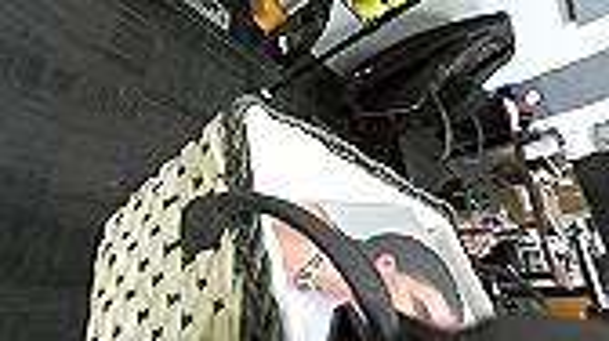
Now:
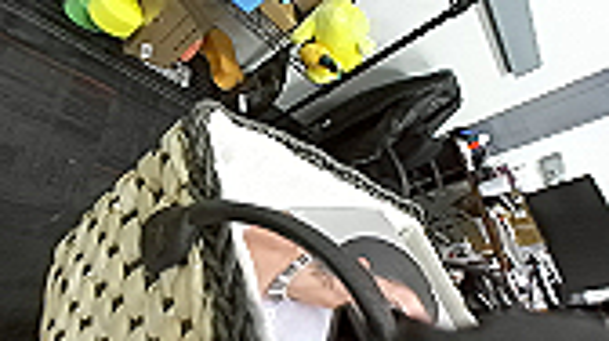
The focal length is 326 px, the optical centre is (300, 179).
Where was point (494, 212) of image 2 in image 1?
[538, 176]
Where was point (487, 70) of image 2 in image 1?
[547, 18]
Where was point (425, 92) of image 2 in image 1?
[478, 34]
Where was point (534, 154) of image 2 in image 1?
[586, 120]
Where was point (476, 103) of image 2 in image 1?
[528, 59]
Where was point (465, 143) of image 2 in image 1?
[512, 102]
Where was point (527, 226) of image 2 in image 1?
[572, 194]
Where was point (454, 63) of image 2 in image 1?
[510, 9]
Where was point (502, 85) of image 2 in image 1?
[562, 35]
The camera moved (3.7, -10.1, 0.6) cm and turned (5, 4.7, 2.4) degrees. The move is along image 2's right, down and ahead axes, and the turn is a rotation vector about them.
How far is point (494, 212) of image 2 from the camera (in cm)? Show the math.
Match in image 1: (538, 176)
Lens distortion: small
With the camera's turn undone = (538, 176) rotated by (-5, -4.7, -2.4) degrees = (500, 195)
Parallax in y = 195 - 212 = -17 px
Pixels from centre = 195 - 179 = 16 px
Depth = (focal length * move down - pixels from centre * move ahead) / parallax = (326 * (-10.1) - 16 * 0.6) / (-17) = (-3292.6 - 9.6) / (-17) = -3302.2 / (-17) = 194.2 cm
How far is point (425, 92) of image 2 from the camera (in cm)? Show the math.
Match in image 1: (478, 34)
Lens distortion: small
With the camera's turn undone = (478, 34) rotated by (-5, -4.7, -2.4) degrees = (434, 65)
Parallax in y = 65 - 92 = -27 px
Pixels from centre = 65 - 179 = -114 px
Depth = (focal length * move down - pixels from centre * move ahead) / parallax = (326 * (-10.1) - (-114) * 0.6) / (-27) = (-3292.6 - (-68.4)) / (-27) = -3224.2 / (-27) = 119.4 cm
